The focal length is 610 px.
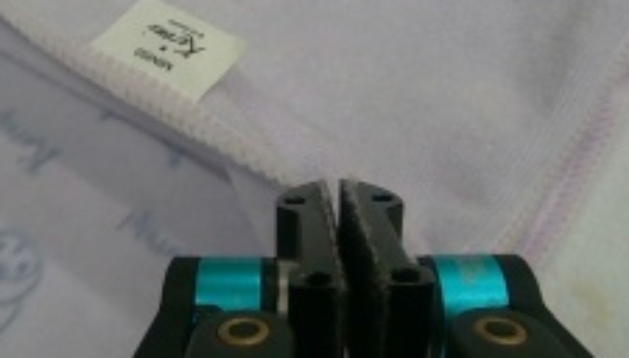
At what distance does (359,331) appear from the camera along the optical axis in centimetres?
8.7

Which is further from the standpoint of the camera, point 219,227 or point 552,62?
point 552,62

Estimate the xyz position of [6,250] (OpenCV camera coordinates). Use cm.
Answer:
(-7.5, 1.7, 14.3)

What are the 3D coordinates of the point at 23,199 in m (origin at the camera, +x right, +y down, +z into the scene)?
(-0.075, 0.005, 0.151)

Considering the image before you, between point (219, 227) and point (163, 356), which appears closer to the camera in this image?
point (163, 356)

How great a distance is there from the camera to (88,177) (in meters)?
0.154

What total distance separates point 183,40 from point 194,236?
0.222 feet

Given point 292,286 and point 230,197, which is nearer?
point 292,286

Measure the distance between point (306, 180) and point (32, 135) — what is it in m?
0.080

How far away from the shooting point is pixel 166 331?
75mm

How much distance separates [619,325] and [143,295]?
102mm

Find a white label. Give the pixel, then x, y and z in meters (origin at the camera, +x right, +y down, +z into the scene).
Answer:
(169,46), at (-0.042, -0.038, 0.174)

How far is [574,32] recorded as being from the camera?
17.0 centimetres

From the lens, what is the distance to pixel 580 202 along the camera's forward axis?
5.67 inches

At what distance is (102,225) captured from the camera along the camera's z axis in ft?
0.478

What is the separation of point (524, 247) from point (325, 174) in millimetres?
45

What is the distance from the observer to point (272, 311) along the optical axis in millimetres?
80

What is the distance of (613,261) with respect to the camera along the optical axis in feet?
0.446
